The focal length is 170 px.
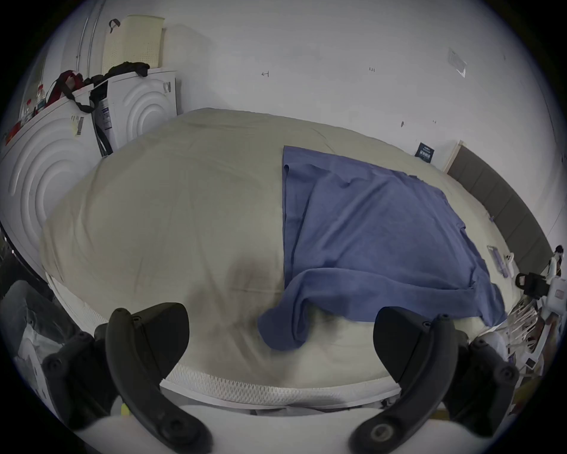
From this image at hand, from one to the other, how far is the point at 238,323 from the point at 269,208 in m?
0.177

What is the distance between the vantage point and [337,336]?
152mm

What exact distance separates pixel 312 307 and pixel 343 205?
7.56 inches

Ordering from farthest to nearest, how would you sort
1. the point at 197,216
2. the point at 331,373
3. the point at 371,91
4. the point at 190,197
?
1. the point at 371,91
2. the point at 190,197
3. the point at 197,216
4. the point at 331,373

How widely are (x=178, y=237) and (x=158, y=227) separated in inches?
1.75

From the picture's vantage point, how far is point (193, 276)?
17.5cm

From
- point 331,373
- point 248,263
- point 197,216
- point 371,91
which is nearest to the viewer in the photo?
point 331,373

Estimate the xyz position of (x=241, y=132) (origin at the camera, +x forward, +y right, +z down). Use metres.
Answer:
(0.520, -0.147, -0.333)

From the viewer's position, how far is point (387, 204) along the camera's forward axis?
1.047ft

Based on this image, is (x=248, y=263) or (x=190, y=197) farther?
(x=190, y=197)

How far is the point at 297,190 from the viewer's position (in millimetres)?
304

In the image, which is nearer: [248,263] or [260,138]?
[248,263]

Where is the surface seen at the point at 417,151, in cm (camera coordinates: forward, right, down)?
(96.0, 104.4, -59.1)

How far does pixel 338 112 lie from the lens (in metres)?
0.893

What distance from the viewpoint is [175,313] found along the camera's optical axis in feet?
0.214

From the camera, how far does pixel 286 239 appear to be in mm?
231

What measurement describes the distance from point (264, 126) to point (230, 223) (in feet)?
1.755

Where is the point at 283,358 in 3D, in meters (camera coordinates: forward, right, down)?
(0.132, 0.000, 0.128)

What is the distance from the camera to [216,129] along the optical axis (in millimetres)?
521

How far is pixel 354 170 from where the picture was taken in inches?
15.99

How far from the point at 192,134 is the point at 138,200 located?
0.368 meters

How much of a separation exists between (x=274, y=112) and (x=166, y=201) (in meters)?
1.001

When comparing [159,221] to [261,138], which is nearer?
[159,221]
